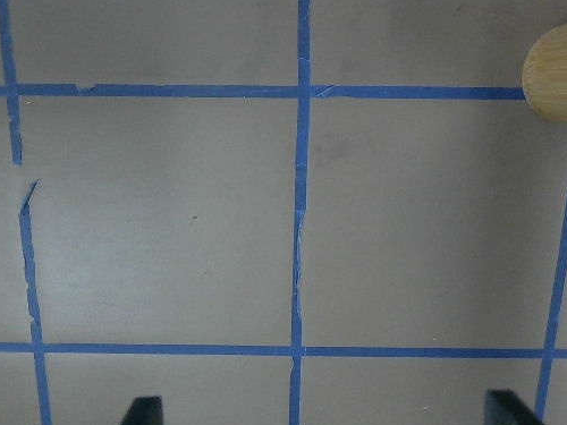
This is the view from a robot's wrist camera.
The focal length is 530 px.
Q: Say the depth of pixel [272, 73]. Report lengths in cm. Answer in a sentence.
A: From the lens, pixel [272, 73] is about 43.4 centimeters away.
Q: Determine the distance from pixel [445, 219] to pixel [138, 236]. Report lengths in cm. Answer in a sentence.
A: The real-world distance between pixel [445, 219] and pixel [138, 236] is approximately 27.1 centimeters.
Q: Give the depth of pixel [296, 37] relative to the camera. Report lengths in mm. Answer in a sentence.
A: Looking through the camera, pixel [296, 37] is about 427 millimeters away.
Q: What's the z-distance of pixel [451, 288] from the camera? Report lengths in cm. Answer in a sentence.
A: The distance between the lens and pixel [451, 288] is 48.0 centimeters.
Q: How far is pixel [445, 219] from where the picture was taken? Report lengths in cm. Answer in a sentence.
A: From the lens, pixel [445, 219] is about 46.4 centimeters away.
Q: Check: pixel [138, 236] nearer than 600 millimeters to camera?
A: Yes.
